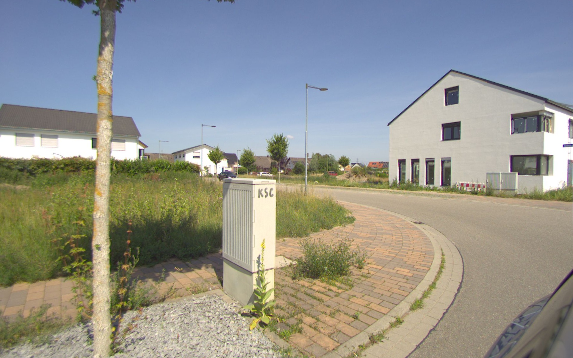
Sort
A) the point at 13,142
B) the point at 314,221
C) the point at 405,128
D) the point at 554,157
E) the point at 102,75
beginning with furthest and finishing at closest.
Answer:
the point at 13,142, the point at 405,128, the point at 554,157, the point at 314,221, the point at 102,75

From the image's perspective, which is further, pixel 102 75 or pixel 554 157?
pixel 554 157

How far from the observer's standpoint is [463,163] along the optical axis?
23436 mm

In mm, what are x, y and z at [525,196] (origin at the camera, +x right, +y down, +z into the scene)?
(13831, 1120, 16892)

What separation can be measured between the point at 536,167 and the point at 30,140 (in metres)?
47.6

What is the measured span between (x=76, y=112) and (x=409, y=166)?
141 ft

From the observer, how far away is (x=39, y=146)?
33.8 metres

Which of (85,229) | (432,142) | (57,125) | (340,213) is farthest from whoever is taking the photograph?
(57,125)

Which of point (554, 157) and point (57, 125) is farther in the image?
point (57, 125)

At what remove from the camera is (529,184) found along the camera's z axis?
65.3 ft

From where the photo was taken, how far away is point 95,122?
3931 centimetres

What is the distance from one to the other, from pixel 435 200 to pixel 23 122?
138 ft

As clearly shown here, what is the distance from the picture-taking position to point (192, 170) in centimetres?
2868

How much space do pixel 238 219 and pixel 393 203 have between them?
977cm

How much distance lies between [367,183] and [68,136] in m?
34.9

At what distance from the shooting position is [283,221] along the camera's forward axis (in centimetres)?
724

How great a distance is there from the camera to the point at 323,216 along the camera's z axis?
819 cm

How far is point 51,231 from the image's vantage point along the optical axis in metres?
5.41

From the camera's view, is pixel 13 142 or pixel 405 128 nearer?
pixel 405 128

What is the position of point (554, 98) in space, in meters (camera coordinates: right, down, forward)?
(20.54, -5.57, 22.38)

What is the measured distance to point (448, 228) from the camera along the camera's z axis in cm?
881

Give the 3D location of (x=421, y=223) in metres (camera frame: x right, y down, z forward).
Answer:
(4.57, 1.51, 9.77)

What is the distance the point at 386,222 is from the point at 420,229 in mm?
1205
